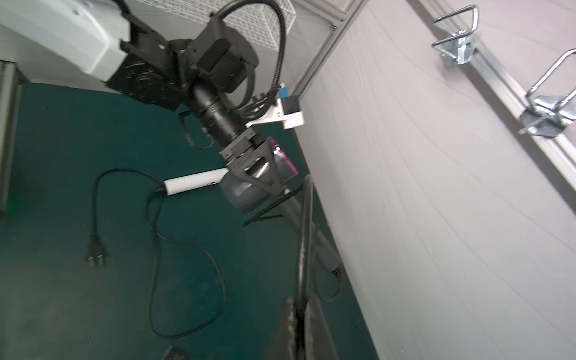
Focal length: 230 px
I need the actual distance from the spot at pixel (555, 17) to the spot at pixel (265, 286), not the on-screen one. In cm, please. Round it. approx 76 centimeters
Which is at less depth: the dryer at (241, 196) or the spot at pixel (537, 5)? The nearer one is the dryer at (241, 196).
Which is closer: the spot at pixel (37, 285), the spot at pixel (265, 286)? The spot at pixel (37, 285) is nearer the lens.
